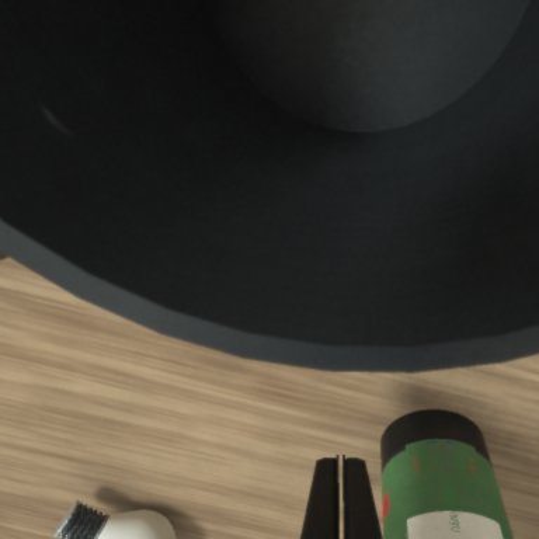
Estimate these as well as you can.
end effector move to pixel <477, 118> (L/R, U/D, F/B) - 2.8cm to the right / 8.4cm up / 2.4cm forward
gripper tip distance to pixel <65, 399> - 14.4cm
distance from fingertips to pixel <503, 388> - 8.6cm
